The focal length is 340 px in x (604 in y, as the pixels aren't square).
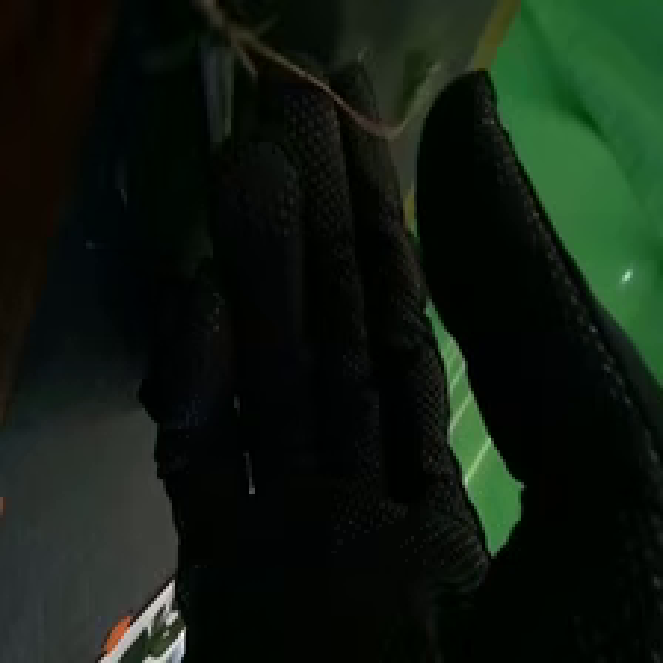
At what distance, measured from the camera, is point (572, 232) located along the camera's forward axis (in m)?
1.11

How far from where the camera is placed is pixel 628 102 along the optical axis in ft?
3.37

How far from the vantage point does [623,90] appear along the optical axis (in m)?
1.03

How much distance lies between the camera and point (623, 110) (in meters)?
1.03

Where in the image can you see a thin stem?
[324, 87]

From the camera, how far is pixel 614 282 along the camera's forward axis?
3.575ft
